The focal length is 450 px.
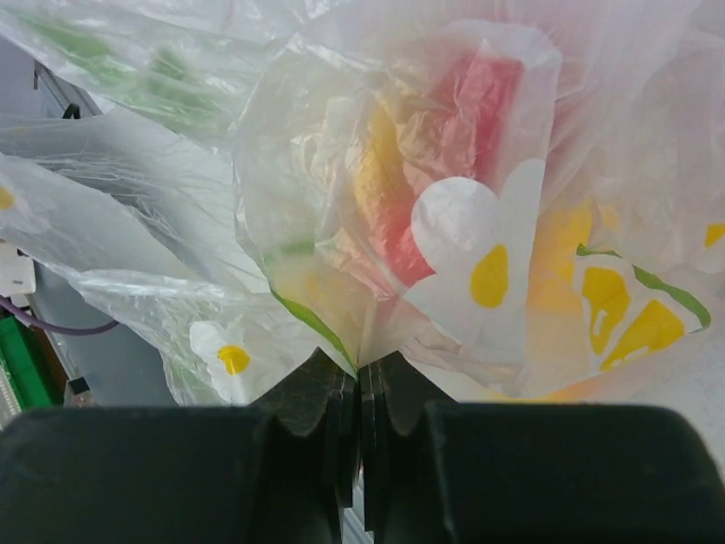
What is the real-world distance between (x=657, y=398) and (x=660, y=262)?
0.246 feet

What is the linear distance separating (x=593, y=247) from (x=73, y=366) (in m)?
0.944

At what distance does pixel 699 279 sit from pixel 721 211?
30mm

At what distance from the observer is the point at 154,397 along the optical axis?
2.073 feet

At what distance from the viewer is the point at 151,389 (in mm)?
632

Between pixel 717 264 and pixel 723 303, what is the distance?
0.72 inches

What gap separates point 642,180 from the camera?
0.195 meters

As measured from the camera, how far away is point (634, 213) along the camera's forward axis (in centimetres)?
19.8

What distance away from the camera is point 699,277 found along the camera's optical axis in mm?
194

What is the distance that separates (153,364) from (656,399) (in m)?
0.584

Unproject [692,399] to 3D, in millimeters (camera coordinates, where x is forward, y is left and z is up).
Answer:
(216, -163, -63)

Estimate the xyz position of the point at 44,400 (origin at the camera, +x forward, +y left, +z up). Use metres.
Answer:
(1.121, 0.802, -0.331)

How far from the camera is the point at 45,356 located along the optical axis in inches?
46.21

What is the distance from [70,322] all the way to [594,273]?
872 mm

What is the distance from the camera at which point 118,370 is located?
27.59 inches

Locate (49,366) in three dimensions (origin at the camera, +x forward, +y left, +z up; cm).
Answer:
(116.8, 82.3, -25.4)

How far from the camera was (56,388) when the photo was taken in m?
1.153

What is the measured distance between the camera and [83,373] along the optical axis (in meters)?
0.816
